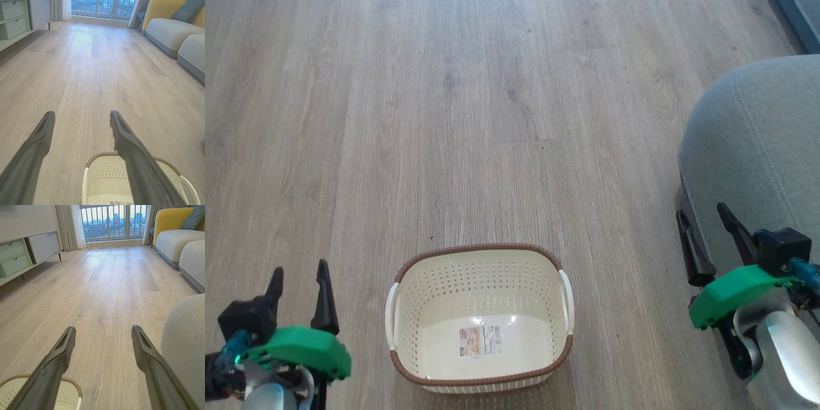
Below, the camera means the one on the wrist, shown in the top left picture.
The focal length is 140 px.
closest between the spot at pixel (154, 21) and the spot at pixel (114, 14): The spot at pixel (154, 21).
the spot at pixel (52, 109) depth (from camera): 0.8 meters.
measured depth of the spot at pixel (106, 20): 3.4 meters.
